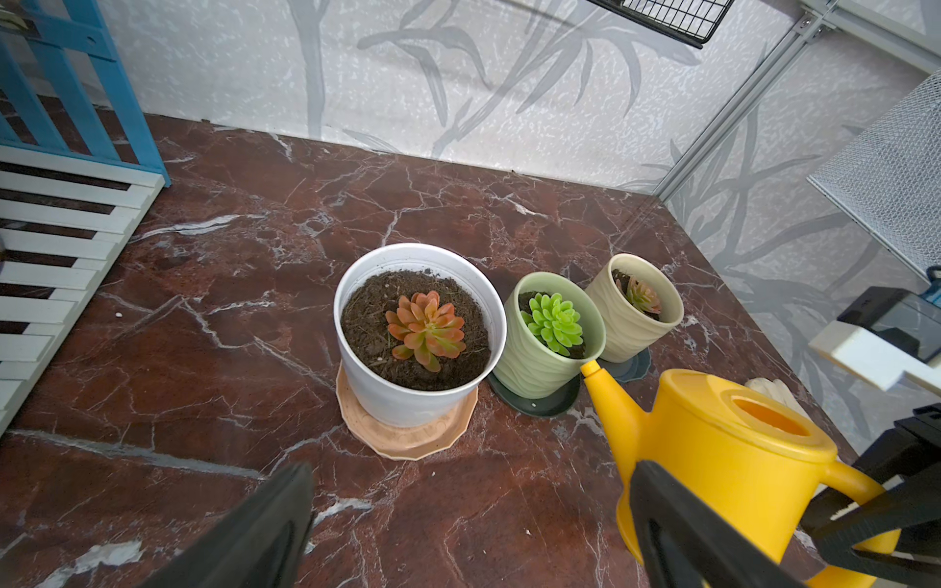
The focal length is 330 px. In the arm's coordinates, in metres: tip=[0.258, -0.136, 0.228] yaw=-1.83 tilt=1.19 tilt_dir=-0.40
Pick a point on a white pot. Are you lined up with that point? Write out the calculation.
White pot: at (400, 407)
Going straight down, the gripper lands at: (374, 548)
Offset right in the picture ≈ -0.006 m (measured parallel to the ground, though from here the point appears right of the landing spot)
Offset up in the picture ≈ 0.068 m
Picture right, in the arm's axes = (cos(yaw), sin(yaw)) = (cos(-1.83), sin(-1.83)) = (-0.256, -0.967)
Picture up, in the arm's axes = (-sin(yaw), cos(yaw)) = (0.967, -0.256)
Move = offset right · picture right + offset up · picture up = -0.006 · (-0.256, -0.967) + 0.068 · (0.967, -0.256) = (0.067, -0.012) m
Target = tip + move = (0.258, -0.136) + (0.067, -0.012) = (0.325, -0.148) m
Distance to move = √(0.067² + (-0.012)²) = 0.068 m
Lined up (within 0.02 m)? 0.068 ≥ 0.02, so no
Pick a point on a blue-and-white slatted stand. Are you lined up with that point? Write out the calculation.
Blue-and-white slatted stand: at (80, 33)
Going straight down, the gripper lands at: (374, 548)
Offset right in the picture ≈ -0.302 m
Offset up in the picture ≈ 0.296 m
Picture right, in the arm's axes = (cos(yaw), sin(yaw)) = (cos(-1.83), sin(-1.83)) = (-0.256, -0.967)
Picture up, in the arm's axes = (-sin(yaw), cos(yaw)) = (0.967, -0.256)
Move = offset right · picture right + offset up · picture up = -0.302 · (-0.256, -0.967) + 0.296 · (0.967, -0.256) = (0.364, 0.216) m
Target = tip + move = (0.258, -0.136) + (0.364, 0.216) = (0.622, 0.080) m
Distance to move = √(0.364² + 0.216²) = 0.423 m
Lined up (within 0.02 m)? 0.423 ≥ 0.02, so no
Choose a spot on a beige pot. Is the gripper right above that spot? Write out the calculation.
Beige pot: at (632, 327)
Going straight down, the gripper lands at: (374, 548)
Offset right in the picture ≈ 0.245 m
Offset up in the picture ≈ 0.191 m
Picture right, in the arm's axes = (cos(yaw), sin(yaw)) = (cos(-1.83), sin(-1.83)) = (-0.256, -0.967)
Picture up, in the arm's axes = (-sin(yaw), cos(yaw)) = (0.967, -0.256)
Move = offset right · picture right + offset up · picture up = 0.245 · (-0.256, -0.967) + 0.191 · (0.967, -0.256) = (0.122, -0.286) m
Target = tip + move = (0.258, -0.136) + (0.122, -0.286) = (0.380, -0.422) m
Distance to move = √(0.122² + (-0.286)²) = 0.311 m
Lined up (within 0.02 m)? 0.311 ≥ 0.02, so no
